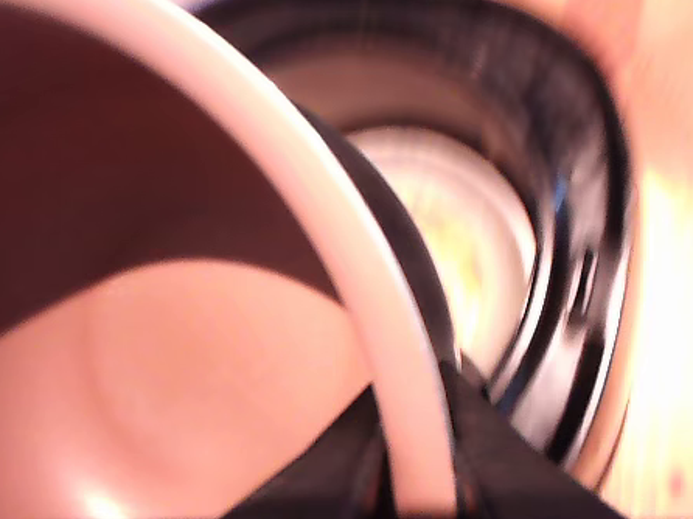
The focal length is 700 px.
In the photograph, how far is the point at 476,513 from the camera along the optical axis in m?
0.087

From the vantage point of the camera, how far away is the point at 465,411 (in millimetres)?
109

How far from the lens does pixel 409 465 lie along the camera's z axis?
0.094 meters

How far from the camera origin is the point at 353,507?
8.5cm

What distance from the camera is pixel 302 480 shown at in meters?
0.091

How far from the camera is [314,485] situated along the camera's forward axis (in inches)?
3.53

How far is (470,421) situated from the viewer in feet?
0.344

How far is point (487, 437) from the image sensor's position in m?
0.099

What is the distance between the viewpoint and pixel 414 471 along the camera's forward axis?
9.4 cm
